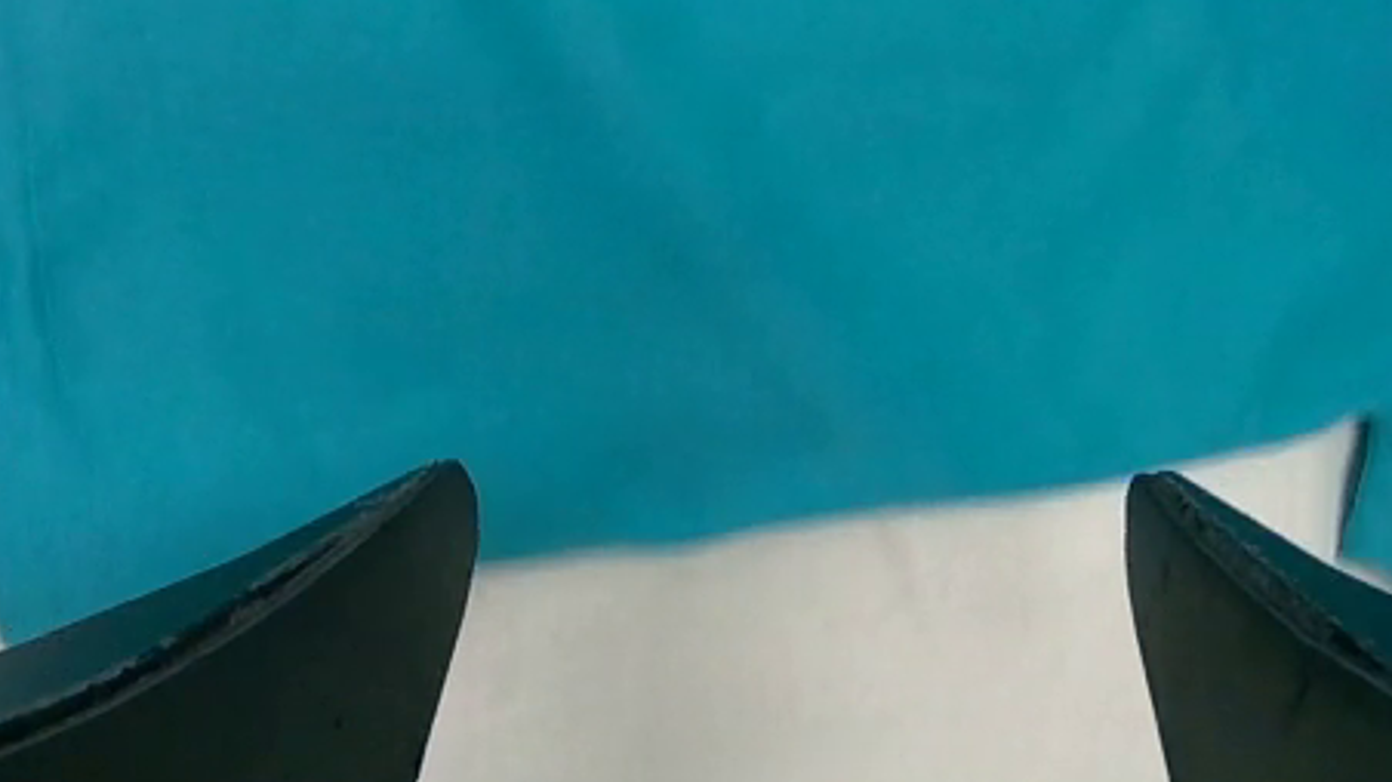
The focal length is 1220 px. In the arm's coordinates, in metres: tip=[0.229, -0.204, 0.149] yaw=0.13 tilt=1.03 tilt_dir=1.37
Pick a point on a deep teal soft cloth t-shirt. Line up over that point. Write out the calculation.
Deep teal soft cloth t-shirt: pixel (703, 66)
Going straight down, the gripper lands at: (550, 459)
Offset right in the picture ≈ 0.033 m
Offset up in the picture ≈ 0.090 m
Picture right, in the arm's axes = (cos(yaw), sin(yaw)) = (cos(0.13), sin(0.13)) = (0.992, 0.130)
Picture up, in the arm's axes = (-sin(yaw), cos(yaw)) = (-0.130, 0.992)
Move = offset right * picture right + offset up * picture up = 0.033 * (0.992, 0.130) + 0.090 * (-0.130, 0.992) = (0.021, 0.094) m
New position = tip + move = (0.229, -0.204) + (0.021, 0.094) = (0.250, -0.110) m
Distance to move = sqrt(0.021^2 + 0.094^2) = 0.096 m
Already lined up (within 0.02 m)? 0.096 >= 0.02, so no
